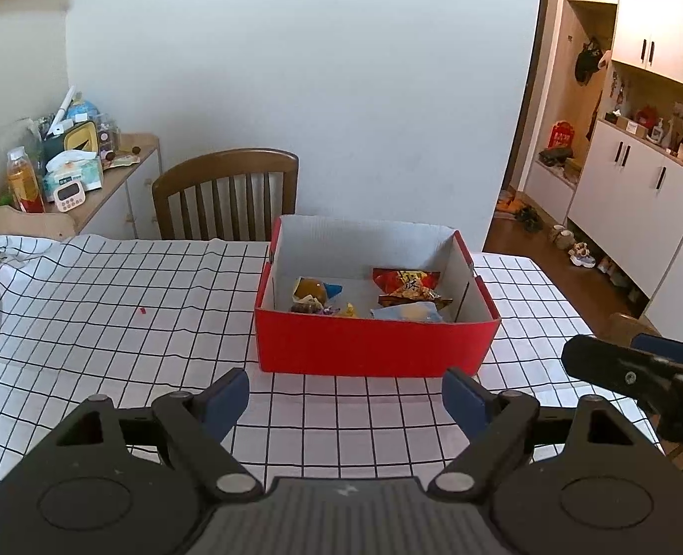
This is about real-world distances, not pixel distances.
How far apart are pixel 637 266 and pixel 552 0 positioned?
2210 mm

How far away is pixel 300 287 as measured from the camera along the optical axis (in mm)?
484

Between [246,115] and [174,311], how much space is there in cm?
84.2

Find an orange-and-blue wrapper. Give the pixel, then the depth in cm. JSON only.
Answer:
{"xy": [313, 291], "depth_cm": 48.3}

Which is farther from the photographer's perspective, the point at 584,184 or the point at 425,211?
the point at 584,184

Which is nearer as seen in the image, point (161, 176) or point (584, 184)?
point (161, 176)

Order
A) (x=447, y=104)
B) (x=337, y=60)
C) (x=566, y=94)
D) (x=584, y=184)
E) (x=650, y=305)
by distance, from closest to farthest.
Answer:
(x=337, y=60), (x=447, y=104), (x=650, y=305), (x=584, y=184), (x=566, y=94)

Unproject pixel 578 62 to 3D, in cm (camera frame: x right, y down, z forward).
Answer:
(195.0, -179.3, 224.4)

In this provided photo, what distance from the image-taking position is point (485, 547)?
0.136ft

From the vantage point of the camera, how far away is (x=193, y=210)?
3.423ft

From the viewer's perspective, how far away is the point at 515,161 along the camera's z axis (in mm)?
2949

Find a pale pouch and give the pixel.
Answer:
(407, 312)

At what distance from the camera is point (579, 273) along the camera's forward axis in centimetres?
218.1

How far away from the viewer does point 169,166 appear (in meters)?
1.18

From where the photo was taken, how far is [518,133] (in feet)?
9.23

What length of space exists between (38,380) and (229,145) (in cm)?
99.4

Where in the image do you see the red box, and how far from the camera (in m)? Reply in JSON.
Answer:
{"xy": [375, 346], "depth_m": 0.414}

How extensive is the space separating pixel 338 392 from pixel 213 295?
10.00 inches

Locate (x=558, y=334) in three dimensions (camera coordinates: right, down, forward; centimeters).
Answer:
(36.3, 9.4, 54.3)

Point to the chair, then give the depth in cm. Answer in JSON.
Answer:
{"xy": [225, 164], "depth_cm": 101.1}

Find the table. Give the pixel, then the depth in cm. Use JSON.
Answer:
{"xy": [101, 301], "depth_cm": 51.4}

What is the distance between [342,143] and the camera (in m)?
1.22

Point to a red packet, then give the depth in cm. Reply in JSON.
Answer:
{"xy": [405, 284], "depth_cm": 51.9}
